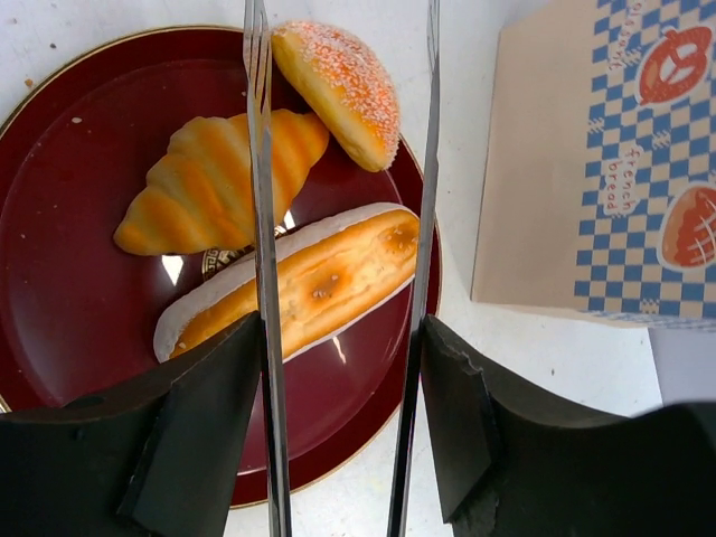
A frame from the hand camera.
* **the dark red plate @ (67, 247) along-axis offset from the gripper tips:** 8.1 cm.
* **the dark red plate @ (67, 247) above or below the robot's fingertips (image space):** Above.
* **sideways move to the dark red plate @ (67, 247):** Left 15.6 cm.
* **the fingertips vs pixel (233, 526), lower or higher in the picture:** Higher.
